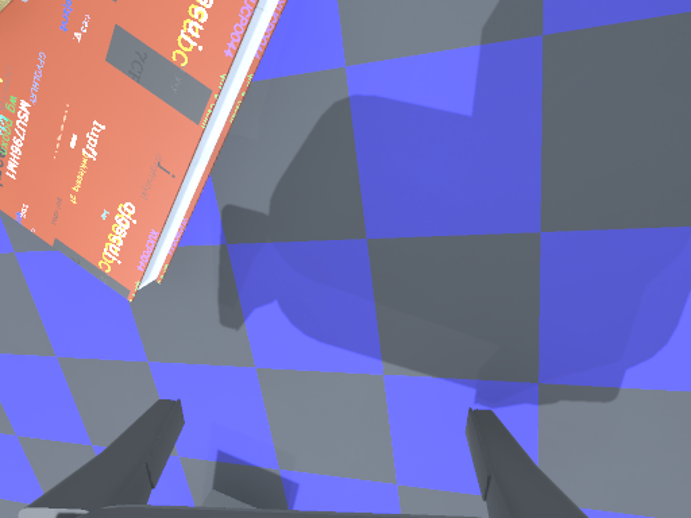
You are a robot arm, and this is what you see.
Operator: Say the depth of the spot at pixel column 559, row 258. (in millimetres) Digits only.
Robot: 136
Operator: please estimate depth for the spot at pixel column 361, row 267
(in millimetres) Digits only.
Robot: 155
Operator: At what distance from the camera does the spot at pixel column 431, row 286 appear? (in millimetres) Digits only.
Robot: 150
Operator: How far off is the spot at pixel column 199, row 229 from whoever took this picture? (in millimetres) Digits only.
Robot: 168
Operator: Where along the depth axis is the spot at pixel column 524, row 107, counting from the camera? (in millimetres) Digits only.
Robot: 124
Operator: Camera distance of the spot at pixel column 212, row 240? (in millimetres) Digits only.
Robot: 168
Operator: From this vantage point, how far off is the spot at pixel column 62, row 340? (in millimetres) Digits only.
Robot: 211
